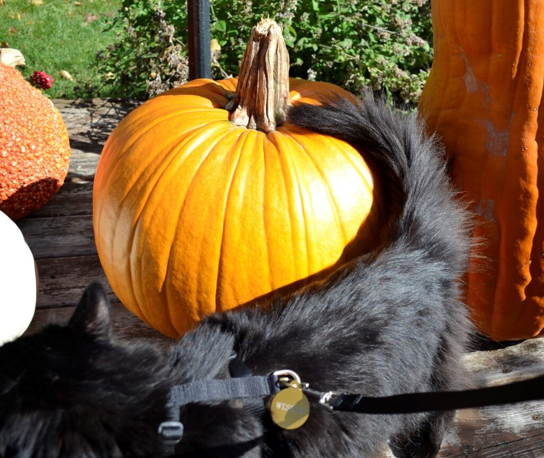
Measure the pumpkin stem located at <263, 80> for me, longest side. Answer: around 0.109 m
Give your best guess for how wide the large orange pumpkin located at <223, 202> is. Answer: around 0.267 m
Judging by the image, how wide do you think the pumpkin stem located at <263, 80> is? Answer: around 0.049 m
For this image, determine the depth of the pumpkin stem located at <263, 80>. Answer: around 0.805 m
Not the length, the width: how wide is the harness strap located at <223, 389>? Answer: around 0.015 m
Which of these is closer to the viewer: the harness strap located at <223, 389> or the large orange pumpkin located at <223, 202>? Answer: the harness strap
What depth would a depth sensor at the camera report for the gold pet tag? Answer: around 0.608 m
